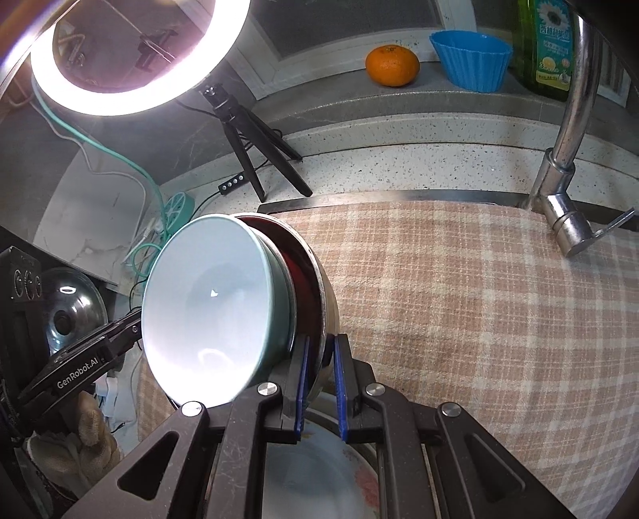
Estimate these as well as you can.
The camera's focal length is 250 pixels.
The depth of the surface at (x=514, y=168) is 236 mm.
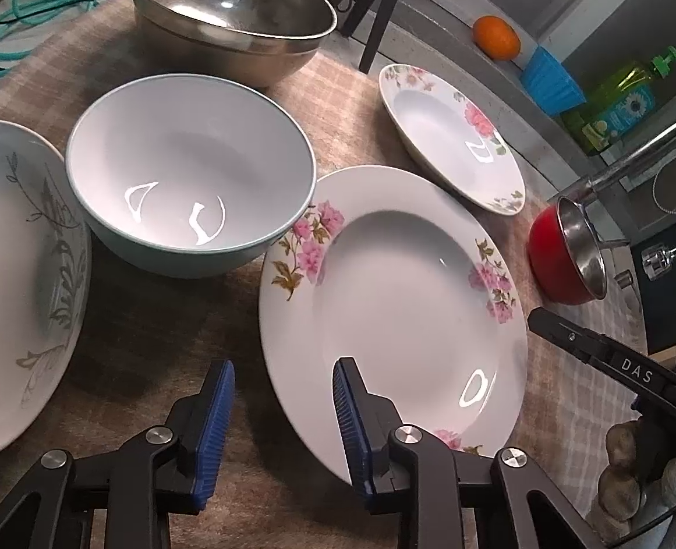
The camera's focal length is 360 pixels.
The depth of the surface at (x=465, y=337) is 237 mm.
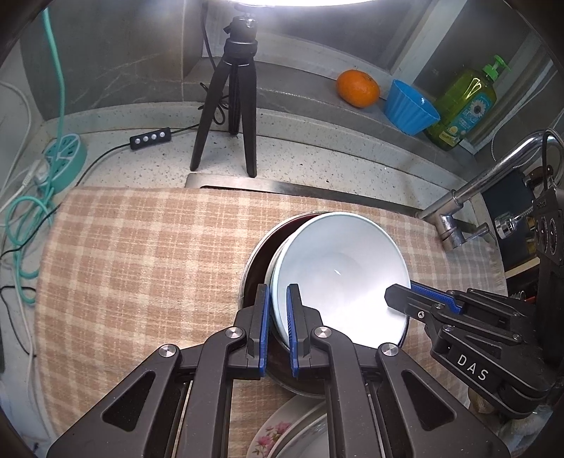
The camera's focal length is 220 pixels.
The depth of the surface at (x=306, y=164) is 335 mm.
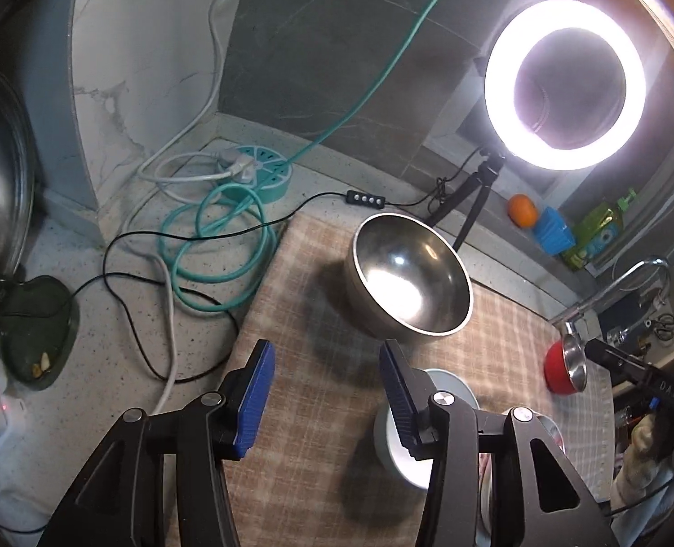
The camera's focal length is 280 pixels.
The depth of the surface at (x=284, y=354) is 242 mm.
